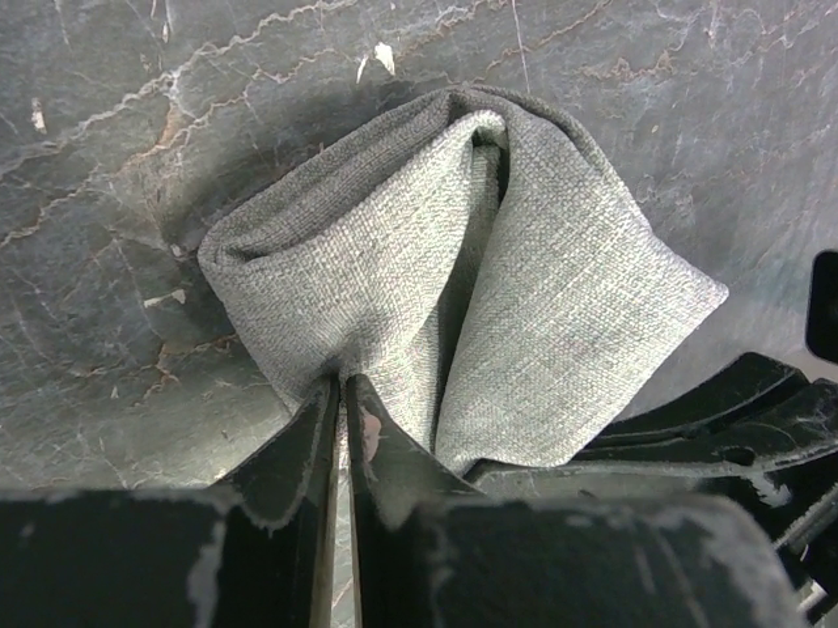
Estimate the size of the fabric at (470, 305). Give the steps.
Real span: about 9.8 cm
Opposite edges: (330, 147), (589, 439)
Apparent span = sqrt((589 - 330)^2 + (439 - 147)^2) = 390 px
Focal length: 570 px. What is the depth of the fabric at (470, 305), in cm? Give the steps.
Distance from the camera = focal length * real span / apparent span = 570 * 9.8 / 390 = 14.3 cm
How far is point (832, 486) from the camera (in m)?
0.16
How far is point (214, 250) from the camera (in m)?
0.12
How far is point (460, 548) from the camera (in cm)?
3.2
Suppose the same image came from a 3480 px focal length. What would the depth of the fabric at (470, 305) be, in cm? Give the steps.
Distance from the camera = focal length * real span / apparent span = 3480 * 9.8 / 390 = 87.4 cm
